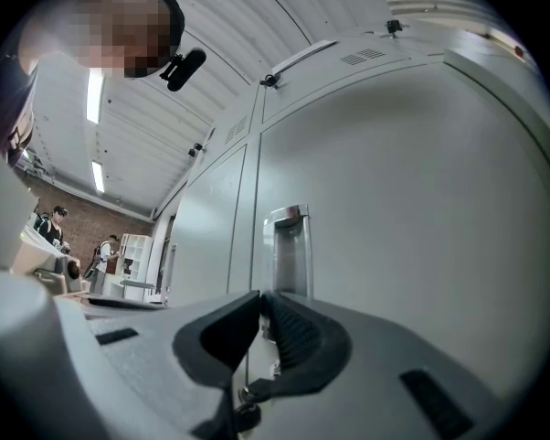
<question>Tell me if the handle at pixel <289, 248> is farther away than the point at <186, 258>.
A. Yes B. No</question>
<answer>B. No</answer>
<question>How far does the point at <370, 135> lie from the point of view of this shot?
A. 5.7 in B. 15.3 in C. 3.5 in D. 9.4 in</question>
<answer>C. 3.5 in</answer>
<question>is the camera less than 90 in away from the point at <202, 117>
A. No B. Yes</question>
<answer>B. Yes</answer>
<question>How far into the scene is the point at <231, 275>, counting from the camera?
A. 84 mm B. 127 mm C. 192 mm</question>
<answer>B. 127 mm</answer>
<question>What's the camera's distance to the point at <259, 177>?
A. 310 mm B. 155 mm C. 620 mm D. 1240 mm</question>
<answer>B. 155 mm</answer>
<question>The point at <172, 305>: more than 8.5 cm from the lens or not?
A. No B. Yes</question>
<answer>B. Yes</answer>
